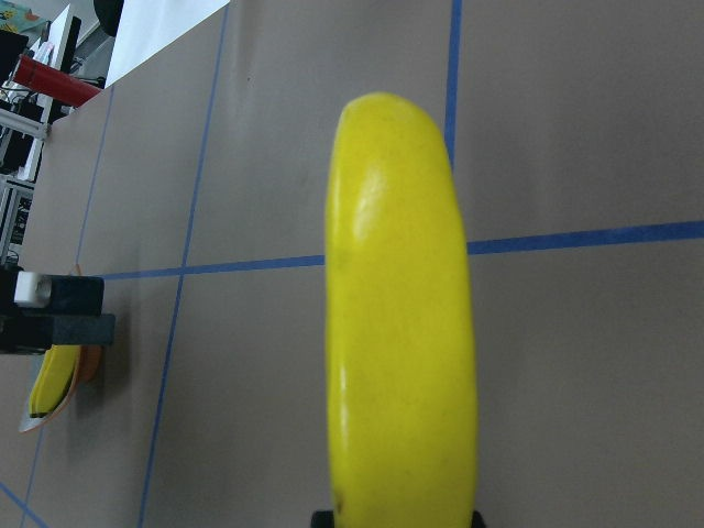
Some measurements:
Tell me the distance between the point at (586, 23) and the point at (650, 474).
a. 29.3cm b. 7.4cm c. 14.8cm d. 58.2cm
a
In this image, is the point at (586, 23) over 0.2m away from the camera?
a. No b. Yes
b
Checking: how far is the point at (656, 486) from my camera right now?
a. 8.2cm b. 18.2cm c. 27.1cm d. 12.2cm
c
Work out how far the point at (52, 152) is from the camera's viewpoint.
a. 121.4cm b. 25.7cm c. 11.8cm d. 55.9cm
a
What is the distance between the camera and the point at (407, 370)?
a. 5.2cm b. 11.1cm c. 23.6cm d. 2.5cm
b
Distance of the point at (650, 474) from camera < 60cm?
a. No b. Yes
b
